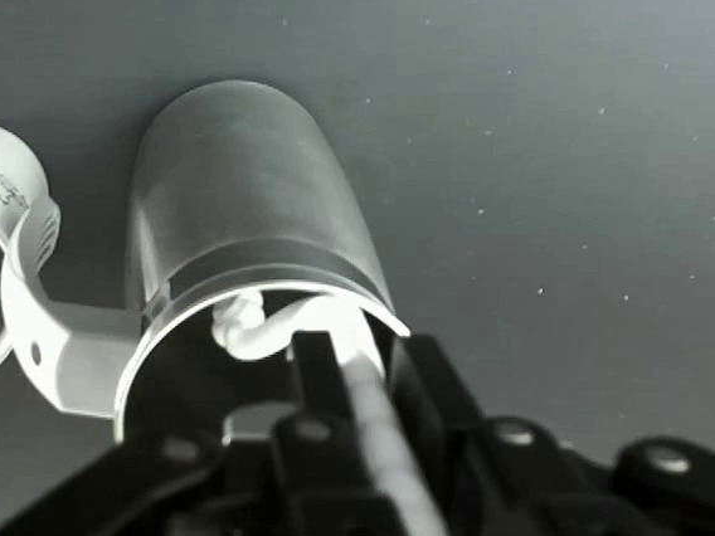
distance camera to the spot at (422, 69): 44.5 centimeters
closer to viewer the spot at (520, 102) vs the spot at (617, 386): the spot at (520, 102)
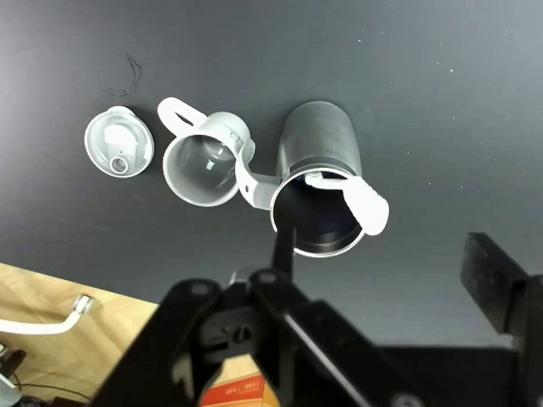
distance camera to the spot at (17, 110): 57.3 centimeters
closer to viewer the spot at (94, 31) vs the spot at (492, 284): the spot at (492, 284)
